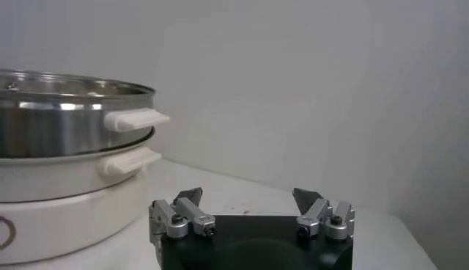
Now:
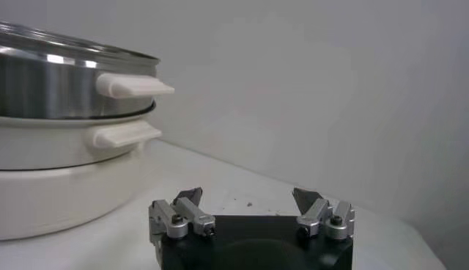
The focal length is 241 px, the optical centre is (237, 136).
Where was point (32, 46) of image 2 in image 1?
[48, 99]
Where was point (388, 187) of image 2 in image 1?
[378, 184]
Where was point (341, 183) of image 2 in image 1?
[334, 184]
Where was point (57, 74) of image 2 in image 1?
[70, 118]
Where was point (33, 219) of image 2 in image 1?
[57, 241]
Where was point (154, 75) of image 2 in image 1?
[152, 106]
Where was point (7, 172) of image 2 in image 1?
[35, 203]
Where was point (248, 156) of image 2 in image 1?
[246, 166]
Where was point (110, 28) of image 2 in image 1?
[108, 57]
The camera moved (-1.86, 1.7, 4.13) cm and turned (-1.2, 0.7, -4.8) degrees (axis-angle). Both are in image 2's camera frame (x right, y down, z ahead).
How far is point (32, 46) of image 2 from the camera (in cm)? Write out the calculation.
In image 1: (48, 99)
Lens distortion: small
Corrected for the turn = (48, 99) rotated by (1.2, -0.7, 4.8) degrees = (46, 77)
Disparity in y = 77 - 46 = 31 px
Pixels from centre = 77 - 136 = -59 px
Depth = (focal length * move down - pixels from centre * move ahead) / disparity = (241 * 1.7 - (-59) * 4.13) / 31 = (409.7 - (-243.67)) / 31 = 653.37 / 31 = 21.1 cm
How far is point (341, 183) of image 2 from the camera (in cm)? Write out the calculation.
In image 1: (334, 184)
Lens distortion: small
Corrected for the turn = (334, 184) rotated by (1.2, -0.7, 4.8) degrees = (326, 186)
Disparity in x = 326 - 341 = -15 px
Pixels from centre = 326 - 237 = 89 px
Depth = (focal length * move right - pixels from centre * move ahead) / disparity = (241 * (-1.86) - 89 * 4.13) / (-15) = (-448.26 - 367.57) / (-15) = -815.83 / (-15) = 54.4 cm
